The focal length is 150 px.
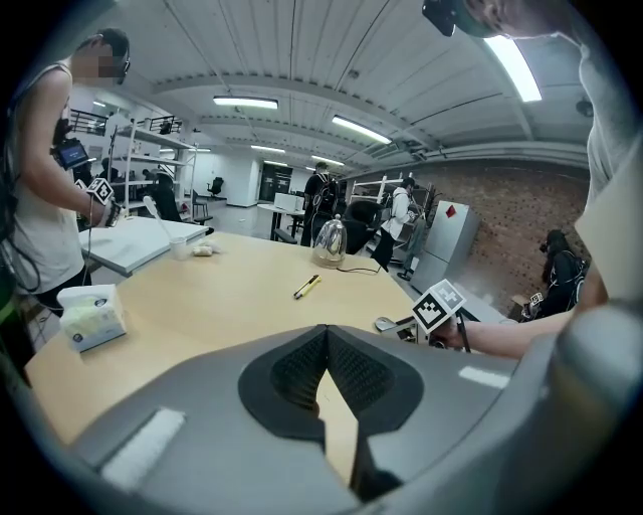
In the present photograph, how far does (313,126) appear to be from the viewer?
10.427ft

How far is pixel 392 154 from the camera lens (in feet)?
10.369

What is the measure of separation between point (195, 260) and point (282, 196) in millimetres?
2259

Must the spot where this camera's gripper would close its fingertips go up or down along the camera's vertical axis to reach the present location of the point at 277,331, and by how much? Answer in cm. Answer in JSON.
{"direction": "down", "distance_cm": 12.4}

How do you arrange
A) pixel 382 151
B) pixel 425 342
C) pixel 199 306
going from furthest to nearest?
pixel 382 151 > pixel 199 306 > pixel 425 342

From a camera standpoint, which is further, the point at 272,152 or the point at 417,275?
the point at 272,152

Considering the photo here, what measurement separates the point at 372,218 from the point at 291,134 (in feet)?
13.501

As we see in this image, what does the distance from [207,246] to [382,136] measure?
3199 millimetres

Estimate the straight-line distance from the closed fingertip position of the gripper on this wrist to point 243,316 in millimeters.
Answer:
309

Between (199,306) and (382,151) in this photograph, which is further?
(382,151)

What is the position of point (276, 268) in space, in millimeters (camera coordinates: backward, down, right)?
(-577, 62, -185)

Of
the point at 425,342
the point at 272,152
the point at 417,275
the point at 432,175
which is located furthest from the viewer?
the point at 272,152

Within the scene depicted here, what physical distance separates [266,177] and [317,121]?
2488 millimetres

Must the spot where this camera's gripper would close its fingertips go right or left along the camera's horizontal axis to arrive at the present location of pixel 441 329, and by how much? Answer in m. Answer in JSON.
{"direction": "right", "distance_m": 0.223}

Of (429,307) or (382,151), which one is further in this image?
(382,151)

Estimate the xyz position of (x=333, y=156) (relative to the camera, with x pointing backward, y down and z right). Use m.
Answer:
(-4.510, -3.172, 0.304)

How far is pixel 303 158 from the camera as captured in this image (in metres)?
4.569

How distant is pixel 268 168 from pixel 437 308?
217.42 inches

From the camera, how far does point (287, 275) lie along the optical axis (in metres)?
0.548

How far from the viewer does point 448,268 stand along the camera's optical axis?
6.061ft

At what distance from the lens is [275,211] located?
233.3cm

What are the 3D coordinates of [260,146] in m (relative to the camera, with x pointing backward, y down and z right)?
(-4.285, -3.583, -2.130)

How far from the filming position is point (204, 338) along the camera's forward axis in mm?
234

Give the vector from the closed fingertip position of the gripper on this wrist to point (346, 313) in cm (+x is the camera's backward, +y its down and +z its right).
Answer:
(-30.8, 12.3, 5.7)

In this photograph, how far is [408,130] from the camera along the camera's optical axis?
6.837 feet

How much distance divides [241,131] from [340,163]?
3250 millimetres

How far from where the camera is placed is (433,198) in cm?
257.8
